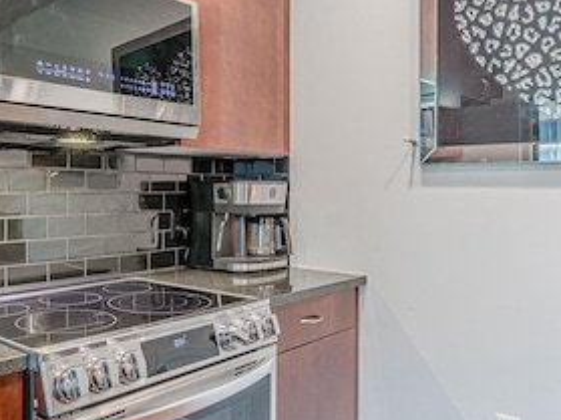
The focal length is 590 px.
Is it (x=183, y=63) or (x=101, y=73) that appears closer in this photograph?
(x=101, y=73)

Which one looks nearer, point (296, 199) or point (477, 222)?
point (477, 222)

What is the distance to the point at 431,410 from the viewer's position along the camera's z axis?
7.25 feet

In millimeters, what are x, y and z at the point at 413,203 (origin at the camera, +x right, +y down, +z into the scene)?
(451, -24, 2232)

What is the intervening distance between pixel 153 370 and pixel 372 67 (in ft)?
4.81

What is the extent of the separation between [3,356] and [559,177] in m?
1.67

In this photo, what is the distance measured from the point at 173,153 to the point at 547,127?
125 centimetres

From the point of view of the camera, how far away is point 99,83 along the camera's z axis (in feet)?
5.07

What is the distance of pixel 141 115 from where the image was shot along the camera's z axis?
1.67 meters

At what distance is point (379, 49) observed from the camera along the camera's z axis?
2.30m

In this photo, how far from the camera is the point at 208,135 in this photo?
6.73 feet

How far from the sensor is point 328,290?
6.99 feet

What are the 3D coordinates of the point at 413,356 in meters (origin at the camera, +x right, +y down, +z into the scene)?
(0.45, 0.52, 2.25)

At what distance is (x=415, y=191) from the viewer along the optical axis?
2.23 metres

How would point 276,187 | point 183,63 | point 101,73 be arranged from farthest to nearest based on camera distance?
point 276,187
point 183,63
point 101,73

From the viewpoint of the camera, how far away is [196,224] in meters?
2.37

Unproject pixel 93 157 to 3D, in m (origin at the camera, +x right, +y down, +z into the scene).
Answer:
(-0.67, -0.19, 2.04)

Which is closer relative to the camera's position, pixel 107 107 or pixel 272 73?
pixel 107 107

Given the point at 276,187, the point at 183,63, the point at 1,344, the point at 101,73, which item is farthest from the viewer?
the point at 276,187

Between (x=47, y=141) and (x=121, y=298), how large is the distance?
1.74 feet

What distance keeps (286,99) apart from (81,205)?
38.5 inches

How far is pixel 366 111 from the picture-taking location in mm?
2333

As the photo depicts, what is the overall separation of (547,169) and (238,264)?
41.5 inches
